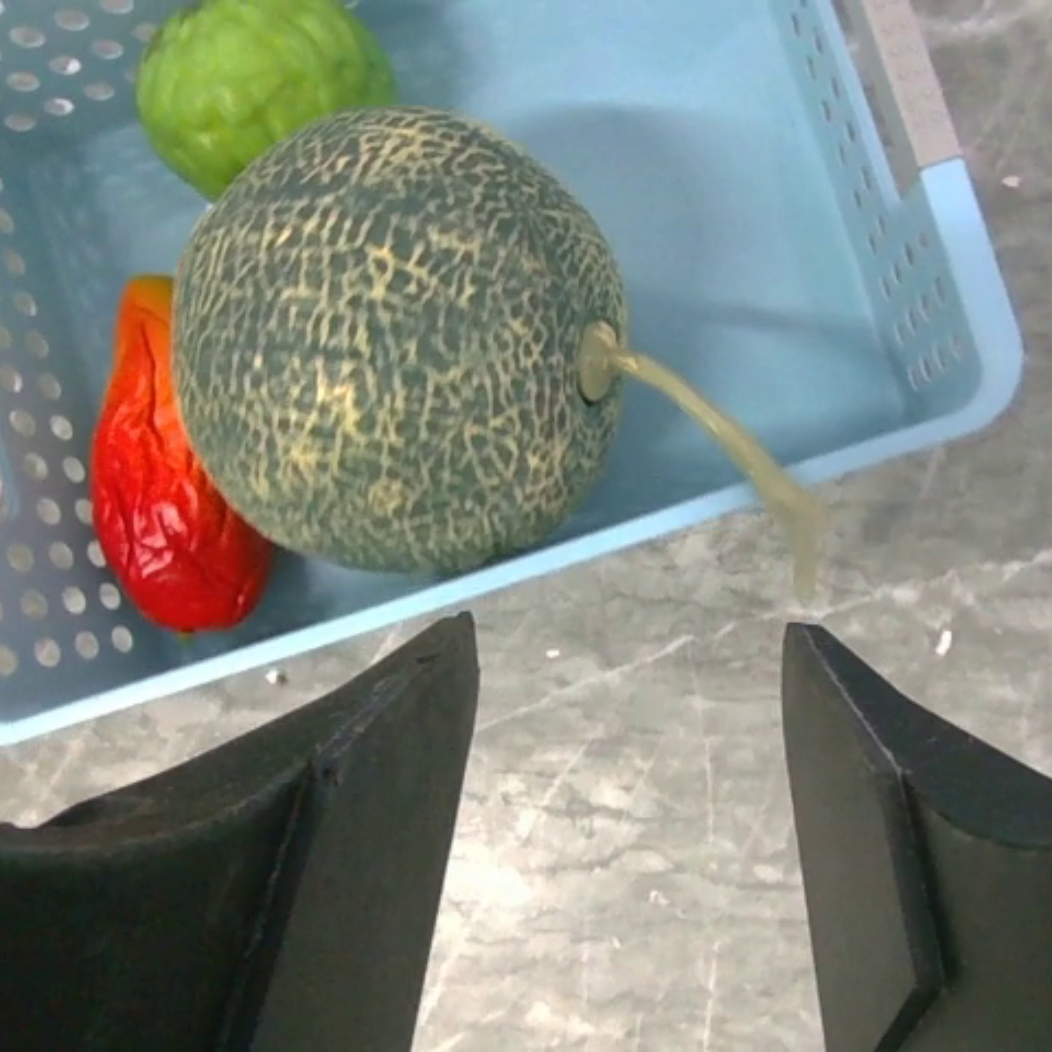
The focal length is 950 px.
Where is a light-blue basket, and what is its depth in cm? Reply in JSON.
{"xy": [776, 196], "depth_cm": 31.7}
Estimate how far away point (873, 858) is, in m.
0.086
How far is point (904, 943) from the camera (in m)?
0.075
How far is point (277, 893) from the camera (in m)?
0.074
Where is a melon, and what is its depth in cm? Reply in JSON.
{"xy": [402, 356], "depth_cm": 20.5}
